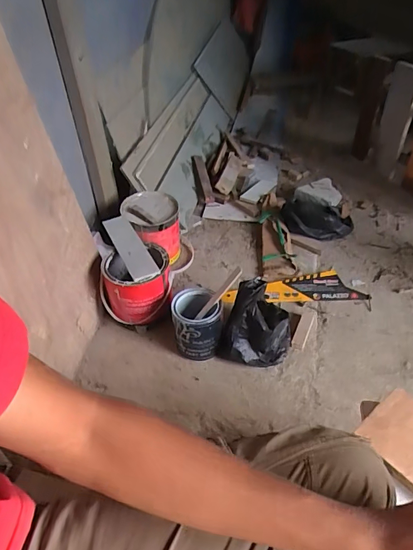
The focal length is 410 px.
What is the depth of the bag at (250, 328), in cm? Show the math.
Edges: (254, 277), (254, 366)
Real span ≈ 19.4 cm
Apparent span = 366 - 277 = 89 px
Depth = focal length × real span / apparent span = 410 × 19.4 / 89 = 89.4 cm
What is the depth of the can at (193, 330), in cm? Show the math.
Edges: (197, 287), (198, 361)
Real span ≈ 16.2 cm
Apparent span = √((198 - 197)² + (361 - 287)²) = 74 px
Depth = focal length × real span / apparent span = 410 × 16.2 / 74 = 89.8 cm
